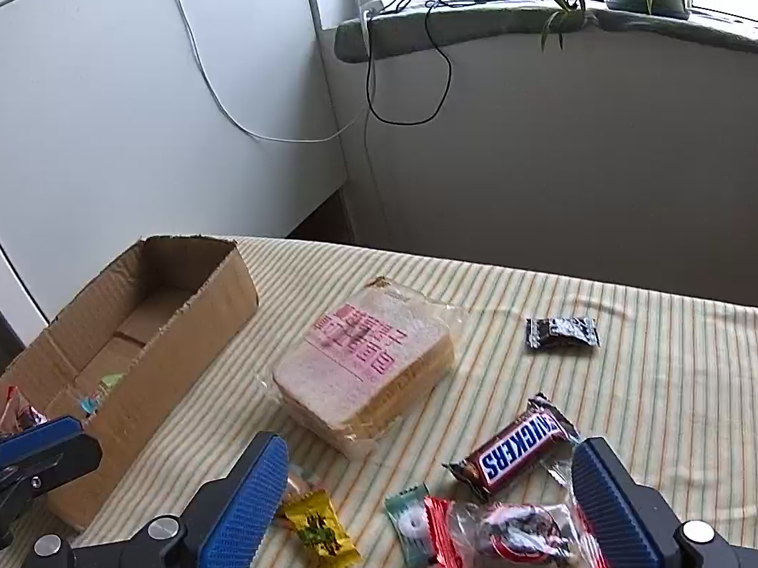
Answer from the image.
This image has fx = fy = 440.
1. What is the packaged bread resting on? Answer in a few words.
A striped cloth
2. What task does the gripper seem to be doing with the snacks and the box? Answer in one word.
Sorting
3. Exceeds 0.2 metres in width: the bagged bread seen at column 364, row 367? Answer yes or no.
no
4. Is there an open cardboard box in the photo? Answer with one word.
Yes
